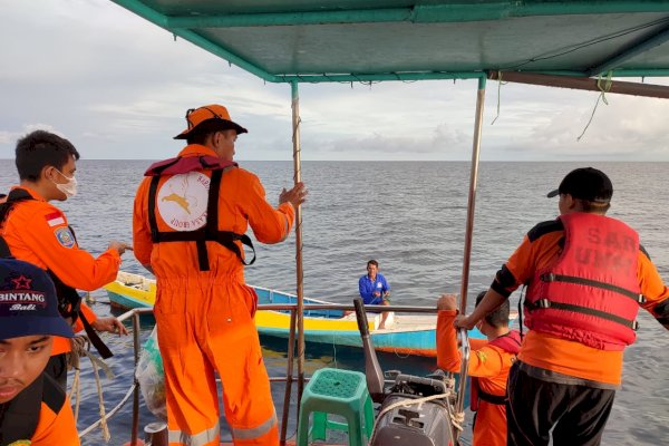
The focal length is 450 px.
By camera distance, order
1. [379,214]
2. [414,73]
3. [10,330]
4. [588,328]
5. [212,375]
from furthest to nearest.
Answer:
[379,214]
[414,73]
[212,375]
[588,328]
[10,330]

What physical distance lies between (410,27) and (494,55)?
2.81ft

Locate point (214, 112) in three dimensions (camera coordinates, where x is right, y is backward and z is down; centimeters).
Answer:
(-69, -259, -64)

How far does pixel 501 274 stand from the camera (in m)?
2.33

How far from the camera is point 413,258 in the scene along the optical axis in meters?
28.7

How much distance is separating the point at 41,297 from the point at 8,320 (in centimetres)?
11

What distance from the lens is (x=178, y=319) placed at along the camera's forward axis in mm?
2402

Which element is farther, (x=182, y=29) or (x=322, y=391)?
(x=322, y=391)

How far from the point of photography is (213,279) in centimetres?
241

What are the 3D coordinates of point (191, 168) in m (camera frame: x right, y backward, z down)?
(-0.76, -2.38, -0.29)

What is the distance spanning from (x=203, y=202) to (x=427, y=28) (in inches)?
59.3

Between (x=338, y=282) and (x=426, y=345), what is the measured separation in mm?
10612

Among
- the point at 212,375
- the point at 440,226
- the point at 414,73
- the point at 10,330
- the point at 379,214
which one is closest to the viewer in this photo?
the point at 10,330

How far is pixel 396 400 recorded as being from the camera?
2.19 metres

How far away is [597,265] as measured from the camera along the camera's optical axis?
2068 millimetres

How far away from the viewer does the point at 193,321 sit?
241 centimetres

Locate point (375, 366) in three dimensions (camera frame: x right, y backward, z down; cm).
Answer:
(22, -246, 78)

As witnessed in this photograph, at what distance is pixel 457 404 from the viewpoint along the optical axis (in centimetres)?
255

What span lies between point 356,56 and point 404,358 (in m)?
11.9

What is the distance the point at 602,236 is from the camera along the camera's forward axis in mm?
2100

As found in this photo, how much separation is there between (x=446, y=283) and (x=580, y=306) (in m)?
21.6

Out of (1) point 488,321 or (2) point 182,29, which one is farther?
(1) point 488,321

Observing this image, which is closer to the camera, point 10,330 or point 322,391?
point 10,330
